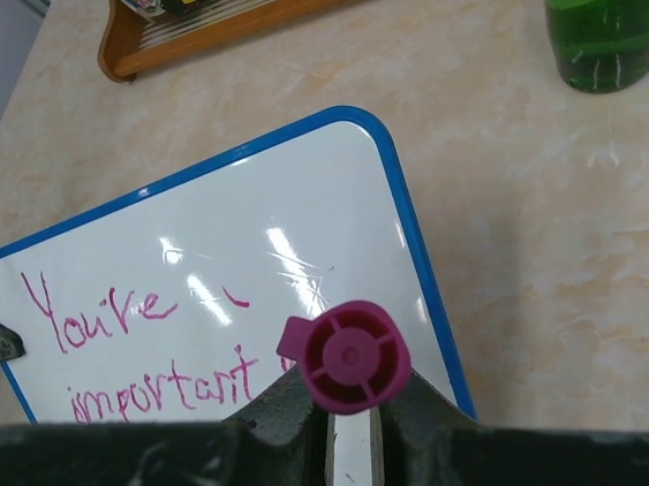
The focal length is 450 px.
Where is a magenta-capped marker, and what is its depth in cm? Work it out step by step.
Location: (349, 351)
Edges: (307, 384), (390, 318)
Span in the image = sqrt((390 - 307)^2 + (384 - 318)^2) = 106 px
Real span: about 1.7 cm
Distance = focal length * real span / span in the image = 450 * 1.7 / 106 = 7.2 cm
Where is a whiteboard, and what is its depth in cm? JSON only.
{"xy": [150, 304], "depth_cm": 23.9}
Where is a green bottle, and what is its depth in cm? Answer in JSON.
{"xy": [608, 37], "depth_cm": 24.7}
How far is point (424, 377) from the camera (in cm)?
19.8
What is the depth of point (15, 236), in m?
0.538
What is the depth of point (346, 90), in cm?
38.4
